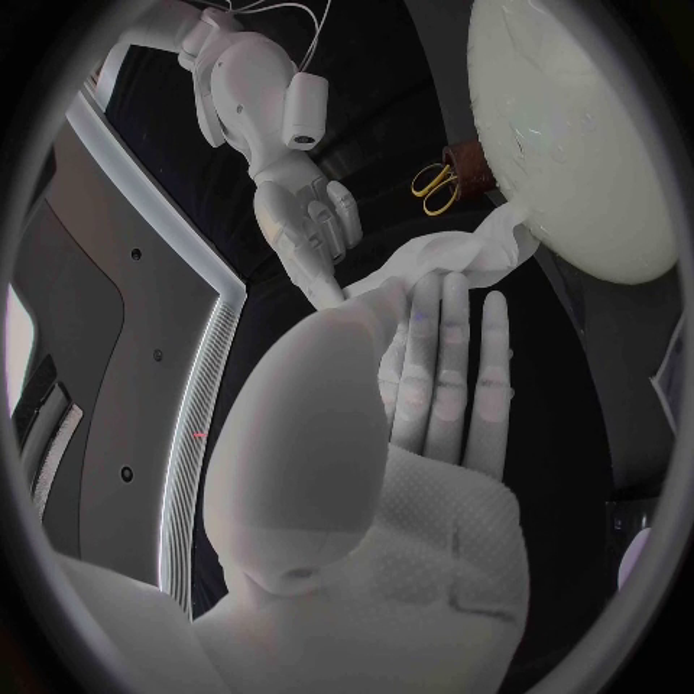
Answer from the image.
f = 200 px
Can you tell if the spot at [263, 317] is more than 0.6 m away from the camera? yes
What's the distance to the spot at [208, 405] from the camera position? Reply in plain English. The distance from the camera to the spot at [208, 405] is 113.1 cm.
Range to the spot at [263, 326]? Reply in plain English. Along the camera's viewing axis, the spot at [263, 326] is 116.0 cm out.
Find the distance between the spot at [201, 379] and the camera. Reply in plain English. The camera sees the spot at [201, 379] at a depth of 112.6 cm.
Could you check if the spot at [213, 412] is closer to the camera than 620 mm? no
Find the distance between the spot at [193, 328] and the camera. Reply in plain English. Looking through the camera, the spot at [193, 328] is about 111.1 cm away.
